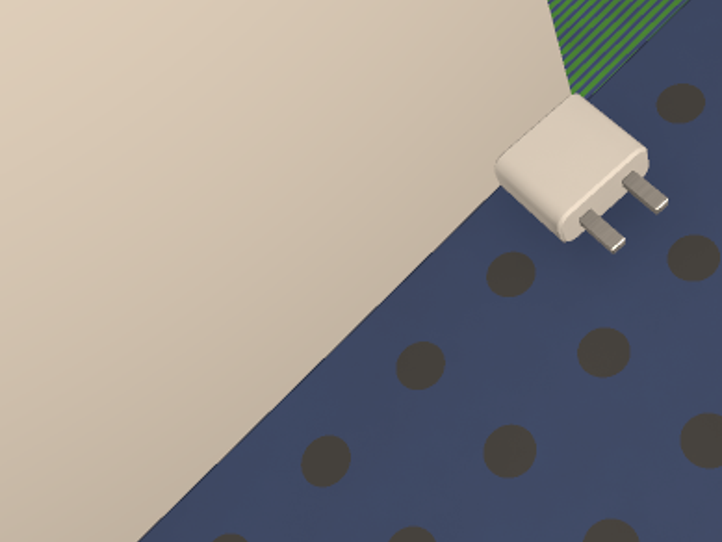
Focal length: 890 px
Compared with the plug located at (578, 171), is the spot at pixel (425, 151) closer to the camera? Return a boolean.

false

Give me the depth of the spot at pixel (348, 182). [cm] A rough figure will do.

~87 centimeters

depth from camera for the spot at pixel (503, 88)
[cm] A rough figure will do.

~93 centimeters

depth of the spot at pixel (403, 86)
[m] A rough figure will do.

~0.84 meters

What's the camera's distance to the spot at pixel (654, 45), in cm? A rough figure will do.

~36 centimeters

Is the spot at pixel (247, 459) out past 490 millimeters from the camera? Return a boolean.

false

